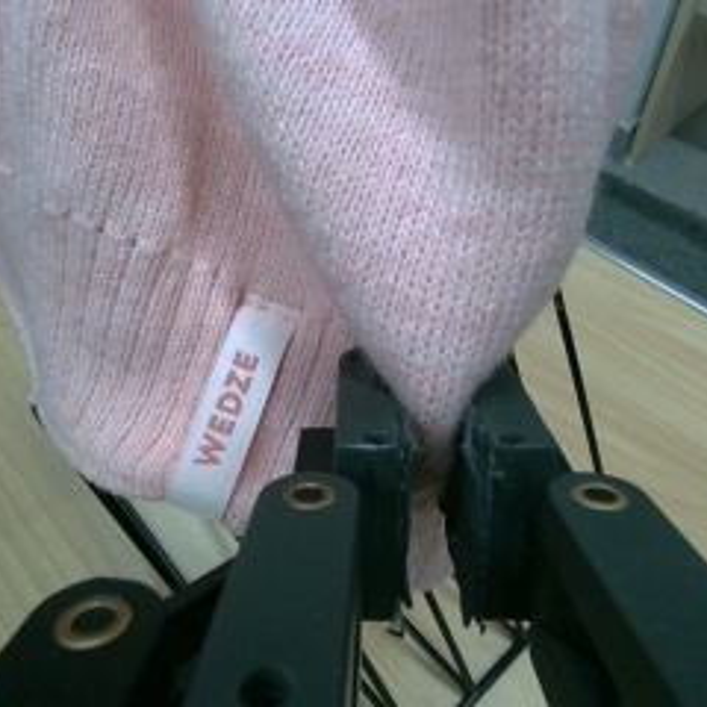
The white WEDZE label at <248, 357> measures one centimetre across.
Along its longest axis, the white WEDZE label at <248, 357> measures four centimetres.
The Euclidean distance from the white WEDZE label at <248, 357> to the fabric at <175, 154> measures four centimetres.
